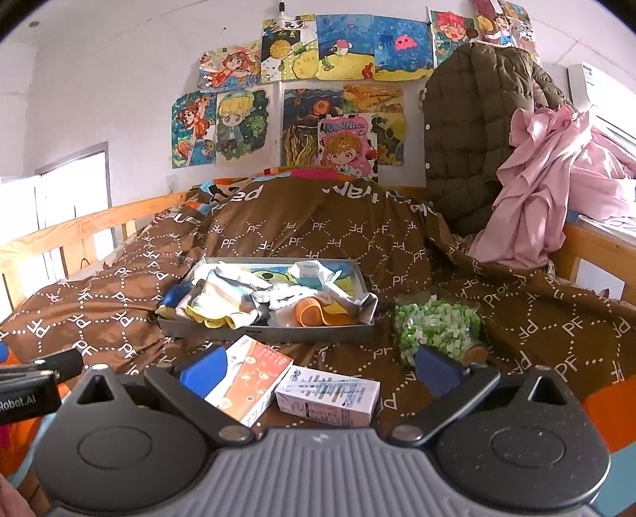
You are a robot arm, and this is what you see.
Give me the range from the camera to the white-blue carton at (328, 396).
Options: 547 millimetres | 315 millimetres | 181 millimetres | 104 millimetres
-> 315 millimetres
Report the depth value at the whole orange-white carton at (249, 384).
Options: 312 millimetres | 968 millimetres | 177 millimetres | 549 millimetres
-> 312 millimetres
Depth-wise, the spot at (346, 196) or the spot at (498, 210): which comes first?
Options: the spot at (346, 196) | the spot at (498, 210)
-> the spot at (498, 210)
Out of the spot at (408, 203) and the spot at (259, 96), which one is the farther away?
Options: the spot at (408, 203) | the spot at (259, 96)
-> the spot at (259, 96)
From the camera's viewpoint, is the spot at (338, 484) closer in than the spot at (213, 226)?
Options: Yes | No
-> Yes
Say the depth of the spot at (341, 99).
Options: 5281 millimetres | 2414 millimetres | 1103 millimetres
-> 1103 millimetres
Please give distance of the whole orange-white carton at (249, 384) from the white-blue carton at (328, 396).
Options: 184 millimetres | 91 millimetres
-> 91 millimetres
